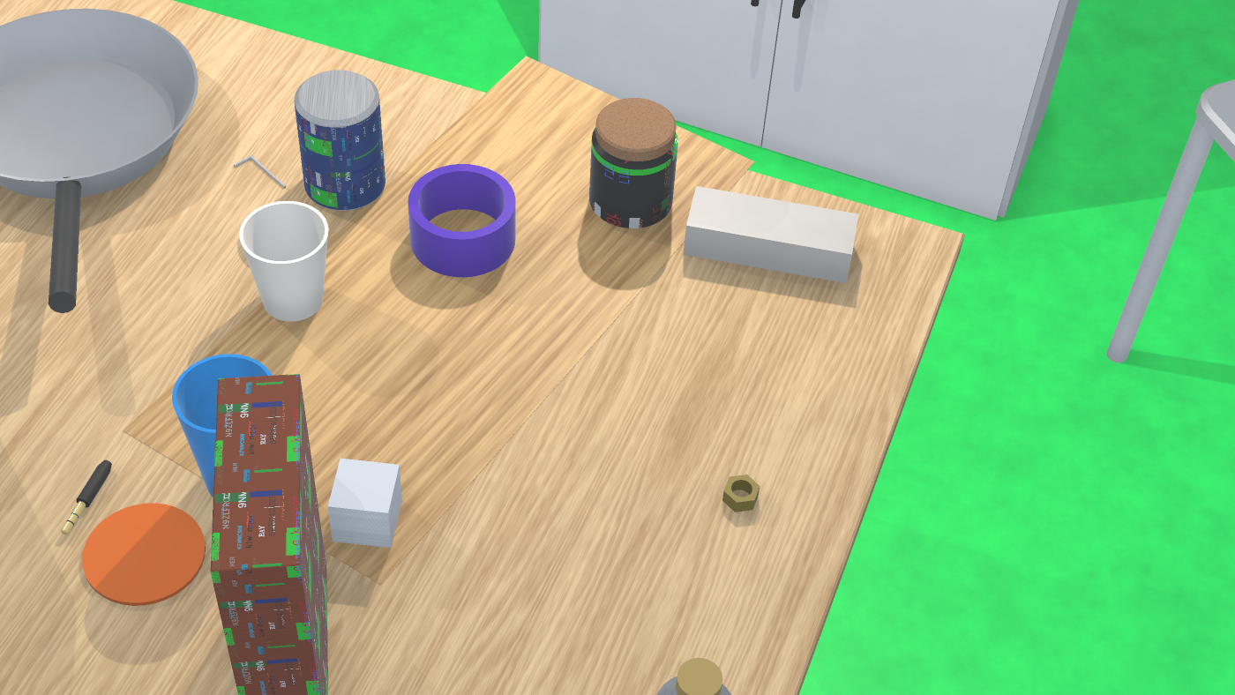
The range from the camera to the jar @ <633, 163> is 1.57 m.
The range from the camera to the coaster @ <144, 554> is 1.38 m.
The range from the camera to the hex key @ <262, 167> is 1.66 m.
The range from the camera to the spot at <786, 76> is 2.58 m.
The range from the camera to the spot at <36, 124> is 1.68 m.
